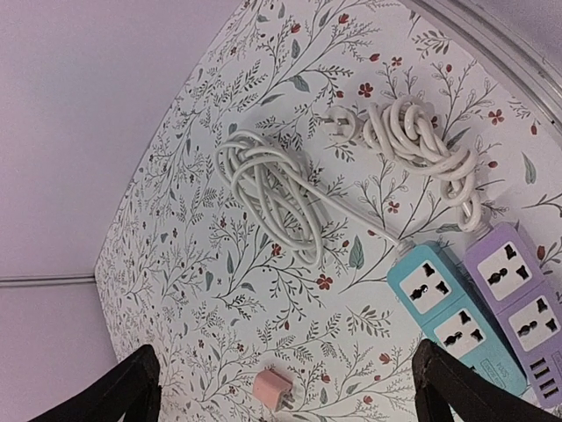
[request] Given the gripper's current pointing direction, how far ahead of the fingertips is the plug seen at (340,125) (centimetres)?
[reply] 19.5
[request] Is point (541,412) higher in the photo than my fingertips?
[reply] no
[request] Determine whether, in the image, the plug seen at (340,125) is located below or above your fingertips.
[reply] above
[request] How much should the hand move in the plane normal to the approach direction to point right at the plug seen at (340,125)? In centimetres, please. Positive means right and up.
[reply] (+5.0, +4.8)
